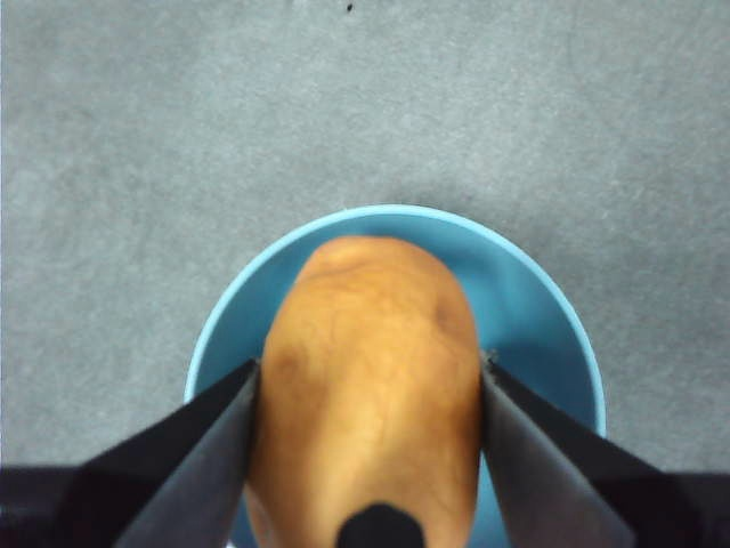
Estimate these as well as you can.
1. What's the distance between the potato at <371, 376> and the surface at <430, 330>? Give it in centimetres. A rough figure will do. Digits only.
2
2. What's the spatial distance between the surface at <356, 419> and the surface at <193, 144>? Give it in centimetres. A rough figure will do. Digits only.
17
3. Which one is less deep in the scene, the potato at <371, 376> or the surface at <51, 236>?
potato at <371, 376>
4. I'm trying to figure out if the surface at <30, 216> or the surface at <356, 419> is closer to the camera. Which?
surface at <356, 419>
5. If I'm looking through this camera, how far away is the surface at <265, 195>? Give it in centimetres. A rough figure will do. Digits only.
22
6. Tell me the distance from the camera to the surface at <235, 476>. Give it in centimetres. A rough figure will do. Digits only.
11
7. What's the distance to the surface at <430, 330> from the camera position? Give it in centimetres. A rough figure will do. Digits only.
11
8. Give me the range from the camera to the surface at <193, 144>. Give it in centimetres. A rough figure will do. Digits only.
23
